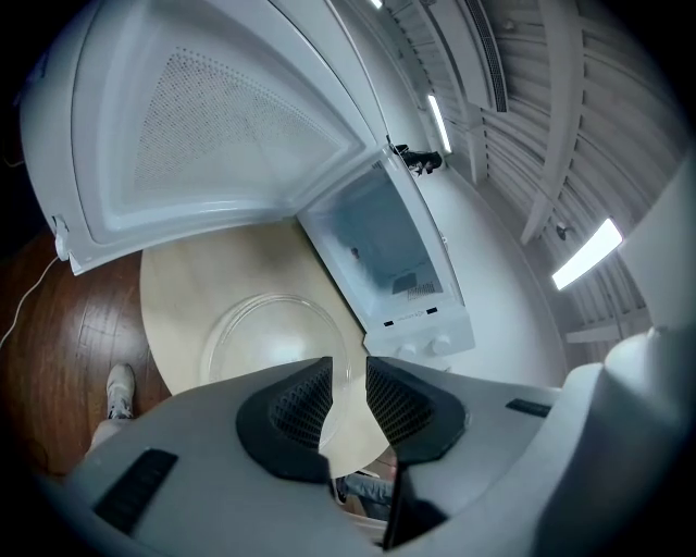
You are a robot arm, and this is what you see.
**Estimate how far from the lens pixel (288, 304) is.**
Close to 0.27 m.

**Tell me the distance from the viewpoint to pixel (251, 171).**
Estimated at 0.15 m.

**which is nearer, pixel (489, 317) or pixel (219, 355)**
Looks like pixel (219, 355).

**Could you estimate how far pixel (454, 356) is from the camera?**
Somewhere near 2.29 m.

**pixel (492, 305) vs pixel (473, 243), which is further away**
I think pixel (473, 243).

